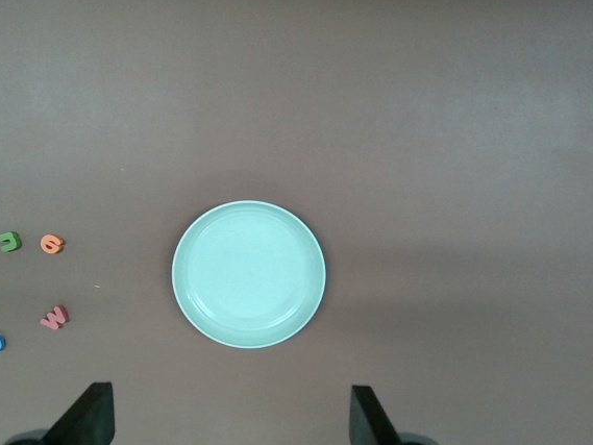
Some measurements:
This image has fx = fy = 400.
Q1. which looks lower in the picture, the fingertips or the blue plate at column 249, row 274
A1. the fingertips

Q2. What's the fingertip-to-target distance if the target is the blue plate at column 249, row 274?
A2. 37.8 cm

